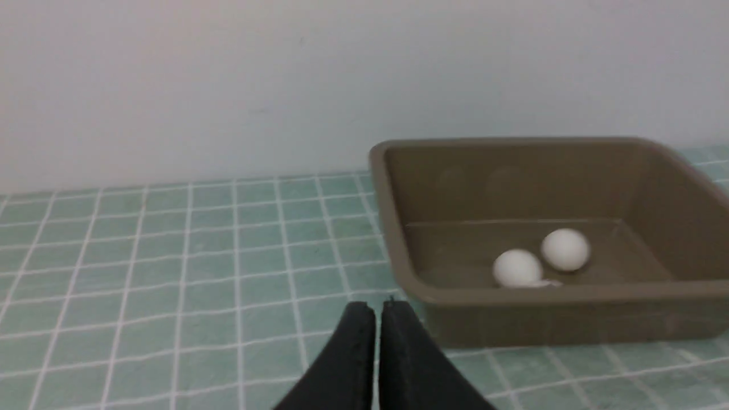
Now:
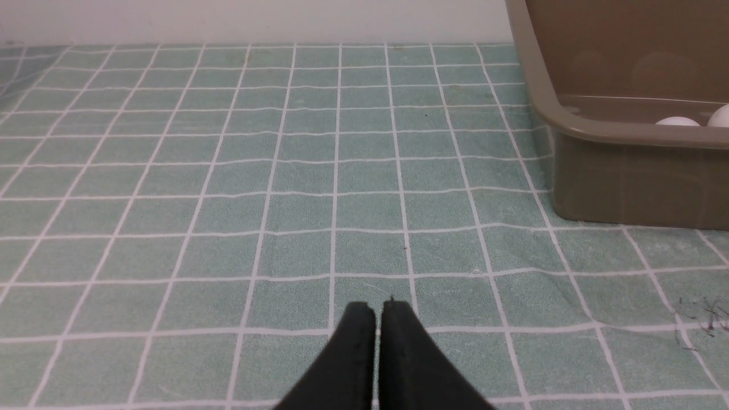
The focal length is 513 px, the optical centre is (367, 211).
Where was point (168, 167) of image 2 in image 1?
[75, 333]
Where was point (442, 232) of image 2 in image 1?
hidden
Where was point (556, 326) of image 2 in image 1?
out of view
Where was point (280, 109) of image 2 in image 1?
[181, 256]
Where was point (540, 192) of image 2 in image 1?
hidden
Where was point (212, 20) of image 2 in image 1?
[108, 167]
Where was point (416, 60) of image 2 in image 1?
[304, 192]
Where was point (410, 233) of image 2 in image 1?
hidden
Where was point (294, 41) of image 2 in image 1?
[189, 181]
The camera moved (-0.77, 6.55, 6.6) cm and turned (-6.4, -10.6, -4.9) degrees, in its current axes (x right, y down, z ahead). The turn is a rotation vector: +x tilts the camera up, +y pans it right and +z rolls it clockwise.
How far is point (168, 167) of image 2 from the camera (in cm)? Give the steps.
Match in image 1: (75, 333)
Lens distortion: small
Without the rotation = (75, 333) rotated by (6.4, 10.6, 4.9) degrees = (188, 247)
Shift in y = 247 - 167 = 80 px
Pixels from centre = 247 - 211 = 36 px
Depth = (focal length × move down - pixels from centre × move ahead) / shift = (513 × 6.55 - 36 × 6.6) / 80 = (3360.15 - 237.6) / 80 = 3122.55 / 80 = 39.0 cm
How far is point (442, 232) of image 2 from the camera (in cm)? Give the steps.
Match in image 1: hidden, so can't triangulate
Depth ≈ 33.5 cm
